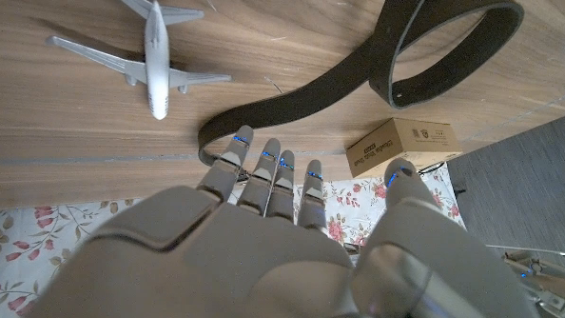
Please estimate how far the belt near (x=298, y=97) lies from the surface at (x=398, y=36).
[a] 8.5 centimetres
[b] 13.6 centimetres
[b]
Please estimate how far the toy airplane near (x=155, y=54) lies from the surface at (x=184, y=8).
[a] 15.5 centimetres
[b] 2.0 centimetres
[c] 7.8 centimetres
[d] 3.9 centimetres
[d]
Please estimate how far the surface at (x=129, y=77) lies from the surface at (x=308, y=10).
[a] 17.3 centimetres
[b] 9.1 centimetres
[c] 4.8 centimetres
[a]
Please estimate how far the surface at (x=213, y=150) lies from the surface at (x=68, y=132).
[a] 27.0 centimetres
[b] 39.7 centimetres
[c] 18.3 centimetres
[c]
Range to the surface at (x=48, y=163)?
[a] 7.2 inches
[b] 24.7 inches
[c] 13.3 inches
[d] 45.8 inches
[c]
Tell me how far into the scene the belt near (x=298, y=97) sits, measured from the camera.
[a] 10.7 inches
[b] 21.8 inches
[a]
